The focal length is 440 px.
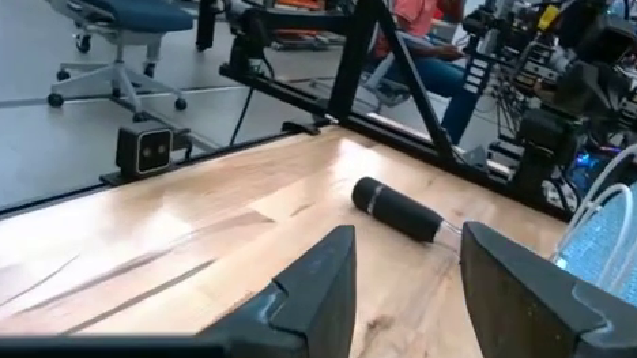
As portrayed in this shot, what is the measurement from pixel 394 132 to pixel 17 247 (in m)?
0.65

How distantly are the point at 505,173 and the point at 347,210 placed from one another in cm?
37.0

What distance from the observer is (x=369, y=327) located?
34.9cm

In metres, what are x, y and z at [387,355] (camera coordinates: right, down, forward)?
(0.051, 0.131, 0.324)

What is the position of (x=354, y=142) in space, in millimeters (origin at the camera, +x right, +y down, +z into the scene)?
(66, -66, 792)

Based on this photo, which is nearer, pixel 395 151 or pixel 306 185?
pixel 306 185

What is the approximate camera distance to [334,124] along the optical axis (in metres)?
0.86

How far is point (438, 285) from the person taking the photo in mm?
427

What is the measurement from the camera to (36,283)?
32.0 cm

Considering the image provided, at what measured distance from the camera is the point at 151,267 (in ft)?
1.19

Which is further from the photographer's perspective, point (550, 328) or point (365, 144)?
point (365, 144)

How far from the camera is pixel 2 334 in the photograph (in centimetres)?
27.8

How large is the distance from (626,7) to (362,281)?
51.3 cm

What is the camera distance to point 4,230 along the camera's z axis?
0.36 meters

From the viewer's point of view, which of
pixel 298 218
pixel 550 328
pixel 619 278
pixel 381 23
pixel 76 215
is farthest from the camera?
pixel 381 23

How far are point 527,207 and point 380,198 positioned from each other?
32.0 cm

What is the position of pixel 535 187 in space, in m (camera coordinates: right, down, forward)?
(0.360, 0.014, 0.704)

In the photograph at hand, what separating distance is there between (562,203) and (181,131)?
1.943 ft

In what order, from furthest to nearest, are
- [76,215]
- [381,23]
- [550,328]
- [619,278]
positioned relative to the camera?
[381,23]
[76,215]
[619,278]
[550,328]

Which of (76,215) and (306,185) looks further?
(306,185)

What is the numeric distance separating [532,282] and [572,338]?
0.01 m

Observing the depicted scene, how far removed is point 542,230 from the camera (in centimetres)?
62.0

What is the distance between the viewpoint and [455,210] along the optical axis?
24.08 inches
